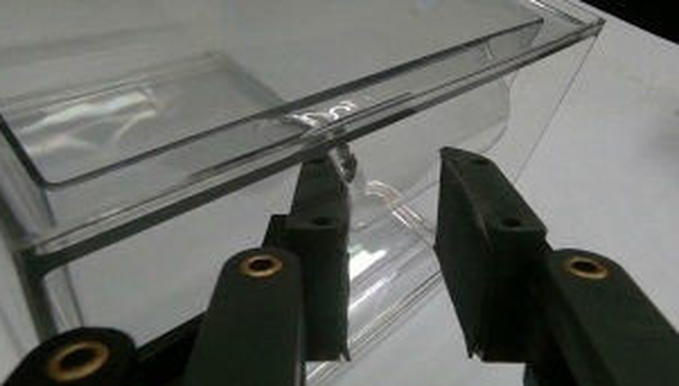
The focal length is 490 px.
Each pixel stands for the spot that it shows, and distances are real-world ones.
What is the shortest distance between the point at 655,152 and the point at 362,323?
0.851 ft

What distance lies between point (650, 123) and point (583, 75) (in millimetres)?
68

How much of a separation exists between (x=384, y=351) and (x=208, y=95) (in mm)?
165

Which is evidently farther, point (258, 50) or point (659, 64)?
point (659, 64)

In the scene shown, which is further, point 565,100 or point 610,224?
point 565,100

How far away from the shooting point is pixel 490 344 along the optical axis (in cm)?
7.9

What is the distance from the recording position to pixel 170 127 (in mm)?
239

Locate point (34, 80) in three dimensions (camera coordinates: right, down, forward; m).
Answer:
(-0.153, -0.057, 0.242)

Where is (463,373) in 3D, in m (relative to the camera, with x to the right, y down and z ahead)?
(0.044, 0.064, 0.177)

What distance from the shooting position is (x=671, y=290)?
230 mm

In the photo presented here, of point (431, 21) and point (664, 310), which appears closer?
point (431, 21)

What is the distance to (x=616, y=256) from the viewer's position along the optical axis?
0.785 feet

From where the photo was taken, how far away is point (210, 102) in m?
0.260

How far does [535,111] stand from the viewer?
158 millimetres

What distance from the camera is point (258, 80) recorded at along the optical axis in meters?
0.272

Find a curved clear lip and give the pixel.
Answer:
(382,220)

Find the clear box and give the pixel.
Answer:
(204, 84)

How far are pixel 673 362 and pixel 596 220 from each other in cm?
22.6

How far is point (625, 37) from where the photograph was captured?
0.490m
